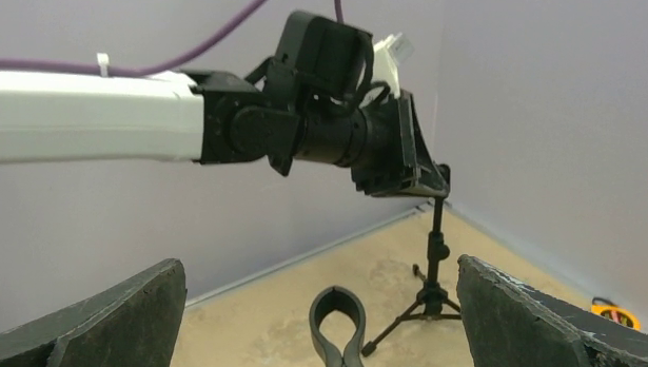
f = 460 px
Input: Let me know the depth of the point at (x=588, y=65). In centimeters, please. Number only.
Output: 60.7
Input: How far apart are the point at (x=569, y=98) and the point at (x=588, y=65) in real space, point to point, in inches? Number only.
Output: 2.0
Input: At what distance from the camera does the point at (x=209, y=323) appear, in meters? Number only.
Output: 0.680
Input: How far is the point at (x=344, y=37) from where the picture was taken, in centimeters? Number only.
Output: 36.4
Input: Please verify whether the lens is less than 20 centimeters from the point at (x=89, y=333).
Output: yes
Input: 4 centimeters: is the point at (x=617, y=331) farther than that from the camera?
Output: yes
